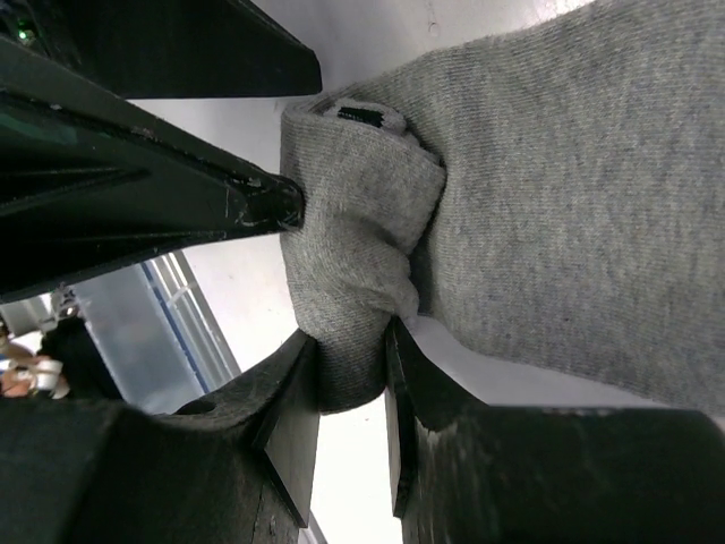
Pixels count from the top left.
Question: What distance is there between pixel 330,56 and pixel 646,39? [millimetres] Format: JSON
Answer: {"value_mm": 88}

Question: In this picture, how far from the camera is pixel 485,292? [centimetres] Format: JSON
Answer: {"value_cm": 12}

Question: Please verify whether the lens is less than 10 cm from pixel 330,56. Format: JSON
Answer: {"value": false}

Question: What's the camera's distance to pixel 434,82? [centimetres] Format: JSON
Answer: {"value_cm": 11}

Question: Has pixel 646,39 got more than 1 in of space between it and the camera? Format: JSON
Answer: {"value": true}

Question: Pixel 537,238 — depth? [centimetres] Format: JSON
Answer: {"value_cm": 11}

